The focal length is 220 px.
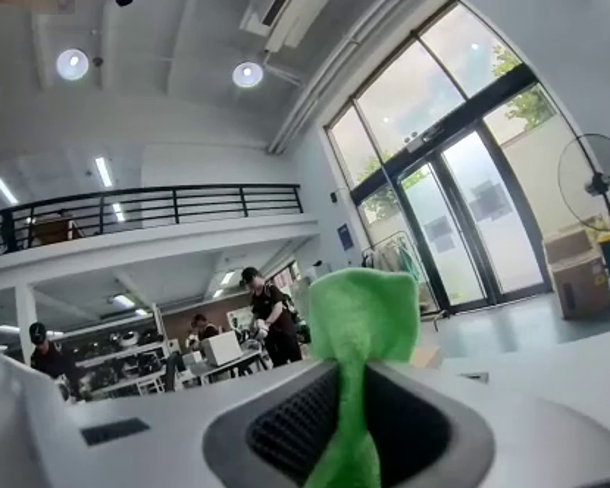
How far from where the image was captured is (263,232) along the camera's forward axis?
4.176 m

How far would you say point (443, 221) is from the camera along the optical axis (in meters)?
2.770

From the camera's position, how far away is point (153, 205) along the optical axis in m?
3.583

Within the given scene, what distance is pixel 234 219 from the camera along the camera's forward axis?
12.787 ft

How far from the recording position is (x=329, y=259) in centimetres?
454.0

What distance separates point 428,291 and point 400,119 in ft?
9.373

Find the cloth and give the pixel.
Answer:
[352, 377]

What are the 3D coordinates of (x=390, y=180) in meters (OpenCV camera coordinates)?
(1.357, -1.060, 3.351)

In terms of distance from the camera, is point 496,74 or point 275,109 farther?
point 275,109

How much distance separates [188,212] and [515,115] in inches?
200.99

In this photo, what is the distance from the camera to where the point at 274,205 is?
4.751 metres

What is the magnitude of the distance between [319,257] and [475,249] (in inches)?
122.66

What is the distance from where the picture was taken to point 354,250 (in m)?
3.902

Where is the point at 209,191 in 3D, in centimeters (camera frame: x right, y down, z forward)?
(-182.4, -97.6, 414.6)

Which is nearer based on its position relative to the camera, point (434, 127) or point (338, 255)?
point (434, 127)

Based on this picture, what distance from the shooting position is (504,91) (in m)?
1.701

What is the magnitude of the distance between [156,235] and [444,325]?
4.369 metres

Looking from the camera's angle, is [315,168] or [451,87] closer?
[451,87]
